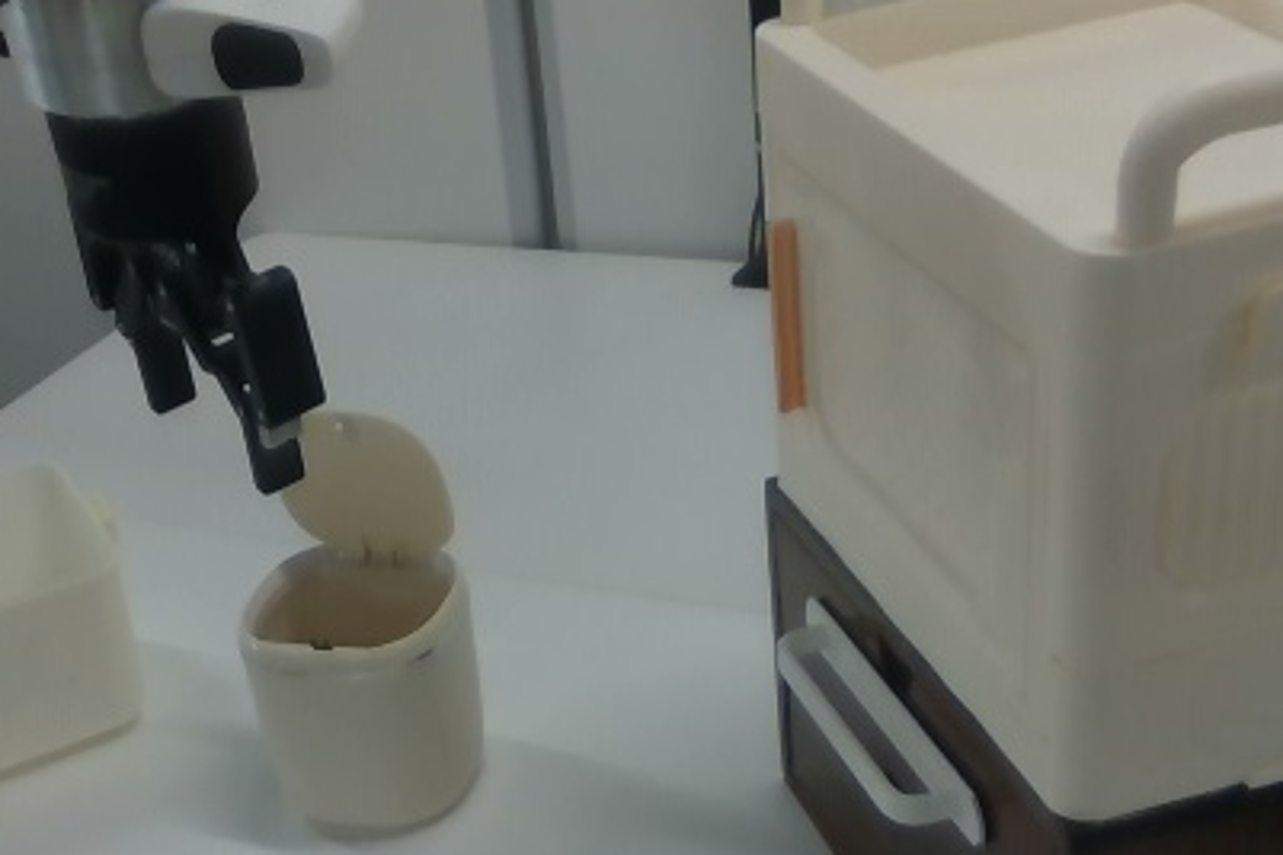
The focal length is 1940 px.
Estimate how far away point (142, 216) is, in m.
0.74
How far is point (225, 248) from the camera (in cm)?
76.1
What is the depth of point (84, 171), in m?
0.74
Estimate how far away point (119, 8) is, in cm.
68.6
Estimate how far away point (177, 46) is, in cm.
69.6
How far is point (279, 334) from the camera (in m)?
0.76
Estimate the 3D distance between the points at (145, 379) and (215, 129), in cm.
15.7
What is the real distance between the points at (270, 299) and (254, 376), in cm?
3.1
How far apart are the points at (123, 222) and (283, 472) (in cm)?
12.1
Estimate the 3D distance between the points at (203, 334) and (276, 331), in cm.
3.7
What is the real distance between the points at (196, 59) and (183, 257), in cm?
8.8
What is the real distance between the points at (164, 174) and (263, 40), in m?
0.07
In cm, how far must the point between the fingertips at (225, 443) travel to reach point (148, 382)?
4.8
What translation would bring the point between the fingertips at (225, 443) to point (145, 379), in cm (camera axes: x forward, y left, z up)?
1.3, 3.7, 3.0
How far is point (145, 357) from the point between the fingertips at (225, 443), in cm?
5.4
